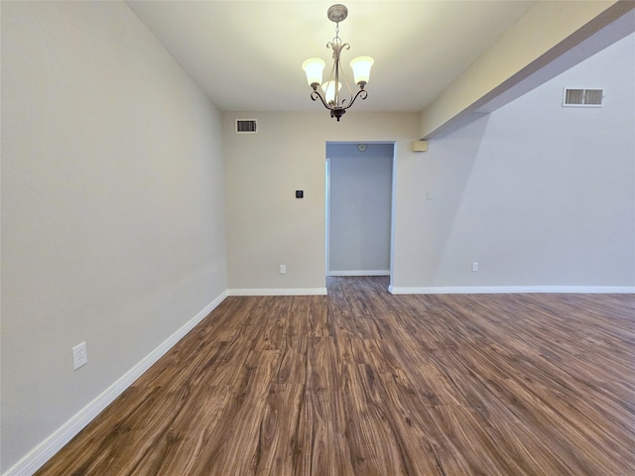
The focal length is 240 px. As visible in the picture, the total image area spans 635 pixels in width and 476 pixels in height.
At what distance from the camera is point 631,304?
10.2 ft

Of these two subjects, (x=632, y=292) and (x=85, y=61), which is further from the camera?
(x=632, y=292)

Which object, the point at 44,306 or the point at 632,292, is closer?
the point at 44,306

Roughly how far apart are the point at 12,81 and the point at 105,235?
0.79 metres

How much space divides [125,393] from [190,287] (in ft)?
3.44

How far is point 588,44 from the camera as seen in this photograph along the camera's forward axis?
1423 millimetres

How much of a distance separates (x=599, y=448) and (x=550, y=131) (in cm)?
388

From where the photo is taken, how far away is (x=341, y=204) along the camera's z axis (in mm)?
4613

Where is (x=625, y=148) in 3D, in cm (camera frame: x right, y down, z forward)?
(437, -127, 341)

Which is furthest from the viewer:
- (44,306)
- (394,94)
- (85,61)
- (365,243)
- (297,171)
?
(365,243)

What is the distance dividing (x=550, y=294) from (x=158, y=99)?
5.39 metres

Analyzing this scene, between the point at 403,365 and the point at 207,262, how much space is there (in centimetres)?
238

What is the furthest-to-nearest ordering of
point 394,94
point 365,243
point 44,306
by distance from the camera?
point 365,243, point 394,94, point 44,306

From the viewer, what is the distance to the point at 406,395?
5.21ft

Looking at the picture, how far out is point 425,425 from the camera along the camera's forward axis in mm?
1352

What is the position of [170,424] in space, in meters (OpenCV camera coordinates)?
(-0.83, 1.06, 1.36)

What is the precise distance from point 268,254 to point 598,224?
16.0ft

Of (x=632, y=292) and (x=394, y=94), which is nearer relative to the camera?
(x=394, y=94)

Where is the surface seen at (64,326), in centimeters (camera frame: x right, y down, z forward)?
(-129, 45, 123)

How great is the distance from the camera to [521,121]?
11.2ft

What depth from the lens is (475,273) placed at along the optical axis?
143 inches

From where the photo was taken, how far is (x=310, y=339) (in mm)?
2303

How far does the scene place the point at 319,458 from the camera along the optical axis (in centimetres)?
116
